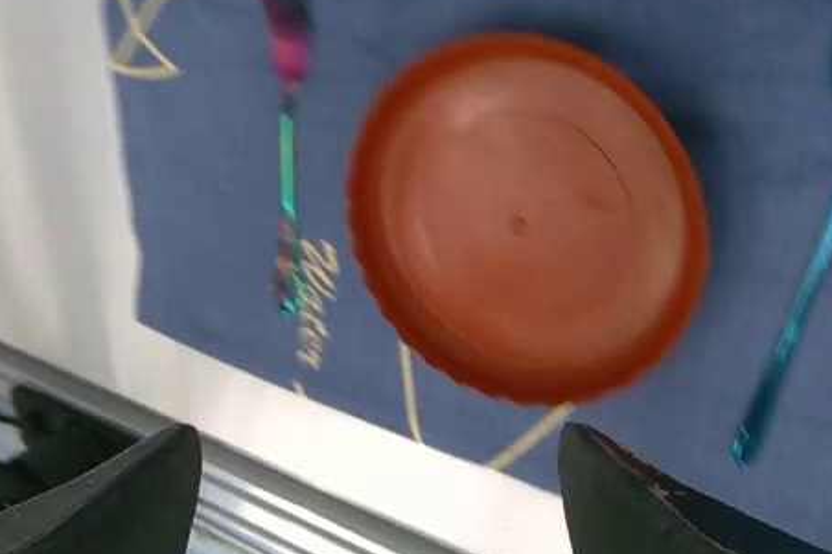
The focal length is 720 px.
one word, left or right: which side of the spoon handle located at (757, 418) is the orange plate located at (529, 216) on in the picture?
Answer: Left.
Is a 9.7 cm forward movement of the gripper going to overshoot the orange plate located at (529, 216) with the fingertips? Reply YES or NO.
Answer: NO.
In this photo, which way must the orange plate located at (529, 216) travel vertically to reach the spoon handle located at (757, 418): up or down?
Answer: Down.
